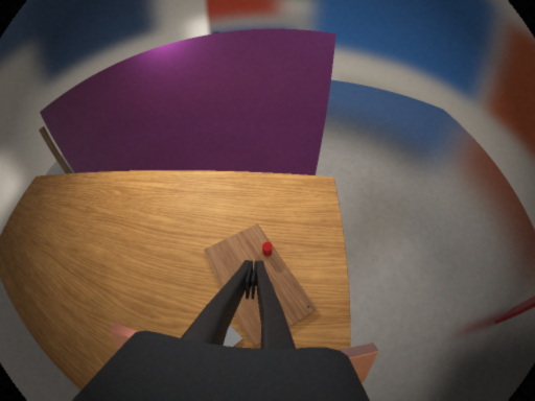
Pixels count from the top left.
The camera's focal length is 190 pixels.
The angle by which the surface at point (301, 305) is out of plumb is 89 degrees.
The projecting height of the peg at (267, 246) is 0.8 inches.
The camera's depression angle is 50 degrees.
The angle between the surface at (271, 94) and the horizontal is 90 degrees.
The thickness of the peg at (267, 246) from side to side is 0.6 inches.
